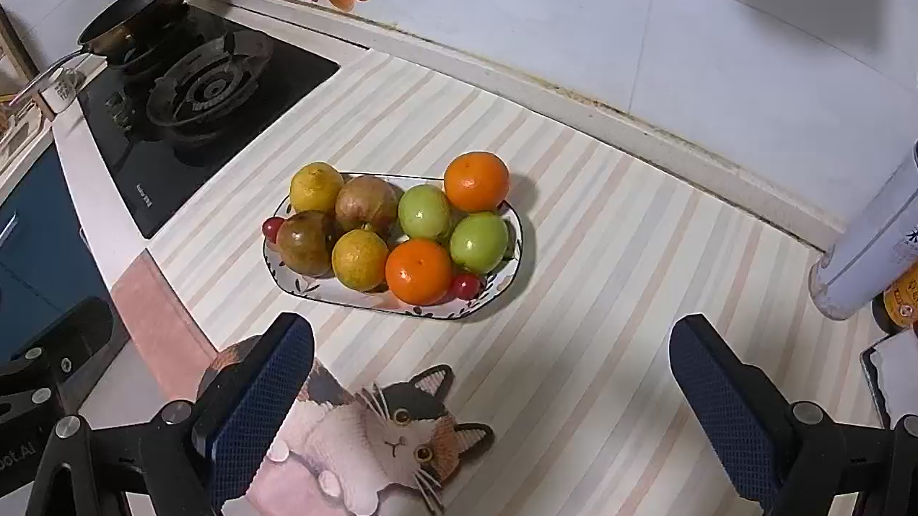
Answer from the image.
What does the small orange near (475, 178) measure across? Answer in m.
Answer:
0.063 meters
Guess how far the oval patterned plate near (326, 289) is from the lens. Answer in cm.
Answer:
42.4 centimeters
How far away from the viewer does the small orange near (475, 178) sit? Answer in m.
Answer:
0.422 meters
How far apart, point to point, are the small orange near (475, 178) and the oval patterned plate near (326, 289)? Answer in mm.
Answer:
188 millimeters
